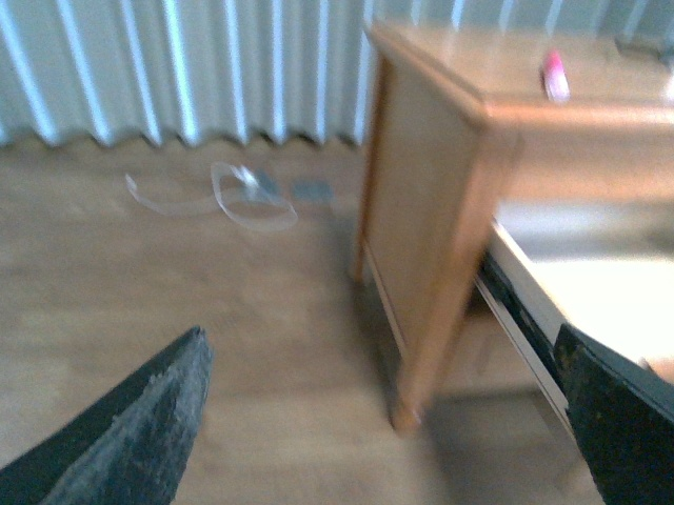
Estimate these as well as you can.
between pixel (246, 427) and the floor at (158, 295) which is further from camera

Farther: the floor at (158, 295)

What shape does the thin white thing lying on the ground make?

It makes loose, curving loops.

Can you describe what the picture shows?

A blurry view past a gripper's dark fingers shows a wooden desk with its drawer open, standing on a brown floor where a white cord lies.

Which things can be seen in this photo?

A wooden desk with an open drawer, a pink object on top, a white cord, a brown floor, a pale ridged surface at the back and two dark gripper fingers.

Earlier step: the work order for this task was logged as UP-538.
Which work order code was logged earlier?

UP-538

